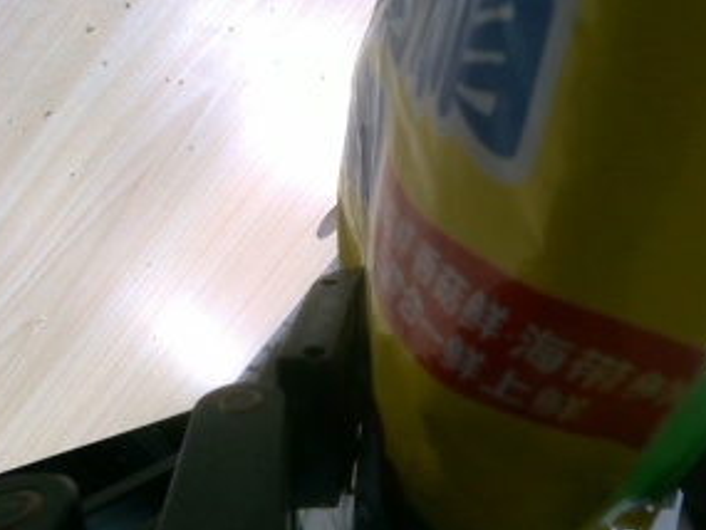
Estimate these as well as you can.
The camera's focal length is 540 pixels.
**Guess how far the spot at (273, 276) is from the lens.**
17.9 in

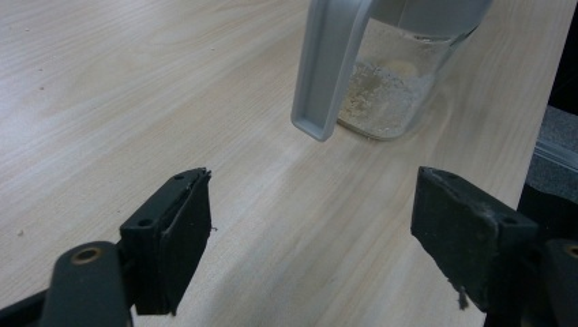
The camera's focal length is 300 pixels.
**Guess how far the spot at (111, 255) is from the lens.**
2.4 in

